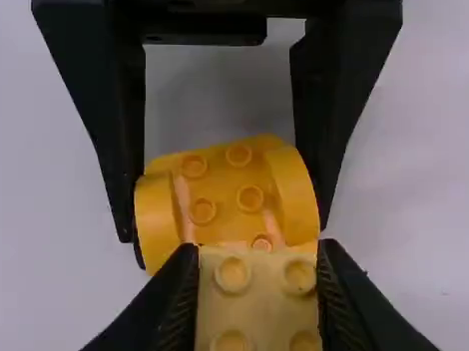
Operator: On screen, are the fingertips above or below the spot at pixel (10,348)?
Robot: above
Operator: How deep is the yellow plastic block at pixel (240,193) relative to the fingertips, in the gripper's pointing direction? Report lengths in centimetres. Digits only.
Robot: 3.1
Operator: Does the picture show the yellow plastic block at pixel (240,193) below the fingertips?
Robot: no
